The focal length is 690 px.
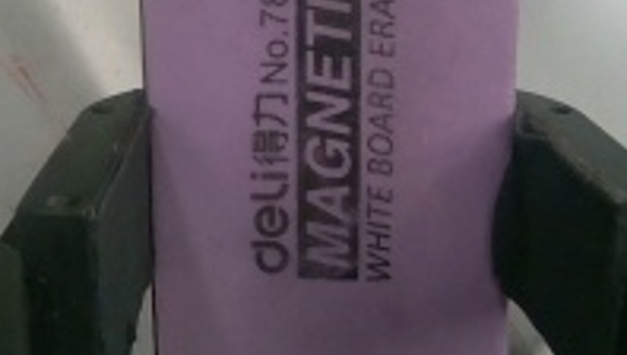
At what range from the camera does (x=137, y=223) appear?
3.27 inches

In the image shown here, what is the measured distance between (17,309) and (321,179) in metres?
0.039

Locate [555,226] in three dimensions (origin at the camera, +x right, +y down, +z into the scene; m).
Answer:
(0.027, 0.005, 0.081)

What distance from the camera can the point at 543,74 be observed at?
181mm

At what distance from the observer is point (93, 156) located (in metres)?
0.077

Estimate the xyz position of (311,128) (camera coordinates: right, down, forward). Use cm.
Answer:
(0.0, -0.6, 8.5)

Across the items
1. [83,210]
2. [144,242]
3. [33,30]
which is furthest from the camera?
[33,30]

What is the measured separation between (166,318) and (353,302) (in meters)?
0.025

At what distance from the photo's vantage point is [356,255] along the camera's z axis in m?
0.088

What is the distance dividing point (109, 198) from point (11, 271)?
1.2cm

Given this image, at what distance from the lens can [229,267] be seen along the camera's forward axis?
89mm

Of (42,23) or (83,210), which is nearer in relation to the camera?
(83,210)

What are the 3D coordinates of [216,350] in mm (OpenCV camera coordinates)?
(-13, 22, 91)

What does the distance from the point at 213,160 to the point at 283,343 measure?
0.025 metres

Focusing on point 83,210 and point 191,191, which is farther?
point 191,191

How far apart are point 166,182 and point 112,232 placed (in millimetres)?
17

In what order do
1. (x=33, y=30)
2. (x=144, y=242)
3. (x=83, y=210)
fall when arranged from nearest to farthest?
(x=83, y=210) < (x=144, y=242) < (x=33, y=30)

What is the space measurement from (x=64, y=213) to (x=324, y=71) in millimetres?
35

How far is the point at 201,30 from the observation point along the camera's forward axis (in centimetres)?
8.4

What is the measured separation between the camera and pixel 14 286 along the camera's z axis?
0.063 meters

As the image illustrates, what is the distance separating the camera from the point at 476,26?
8.3cm

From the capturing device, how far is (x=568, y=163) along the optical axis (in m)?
0.078

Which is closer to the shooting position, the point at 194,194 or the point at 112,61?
the point at 194,194
